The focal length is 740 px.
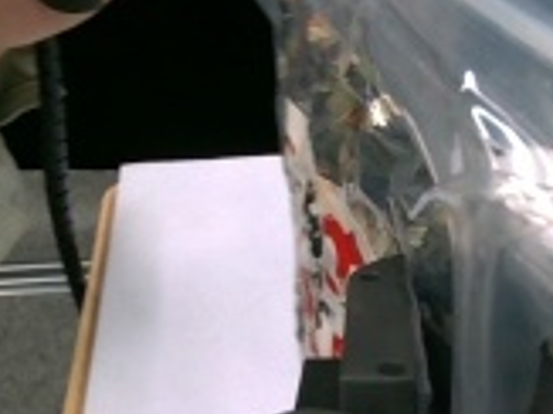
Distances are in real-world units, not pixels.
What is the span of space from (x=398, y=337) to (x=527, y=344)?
15 millimetres

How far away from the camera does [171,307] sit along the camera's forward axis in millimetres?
423

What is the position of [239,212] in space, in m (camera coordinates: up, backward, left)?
(-0.004, -0.490, 0.022)

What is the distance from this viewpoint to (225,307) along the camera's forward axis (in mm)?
421

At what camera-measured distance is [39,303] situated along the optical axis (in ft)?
4.561

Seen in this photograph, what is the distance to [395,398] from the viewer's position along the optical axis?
0.073 m

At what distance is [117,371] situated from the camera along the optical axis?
38.9cm

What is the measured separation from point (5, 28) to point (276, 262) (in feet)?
0.660

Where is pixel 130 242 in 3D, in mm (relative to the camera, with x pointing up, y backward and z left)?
(-23, -470, 86)

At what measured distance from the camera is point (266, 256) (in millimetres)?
454

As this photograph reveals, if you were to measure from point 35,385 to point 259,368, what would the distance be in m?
0.957

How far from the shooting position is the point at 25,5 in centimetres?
29.9

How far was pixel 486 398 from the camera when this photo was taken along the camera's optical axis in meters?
0.082

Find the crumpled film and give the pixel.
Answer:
(527, 62)
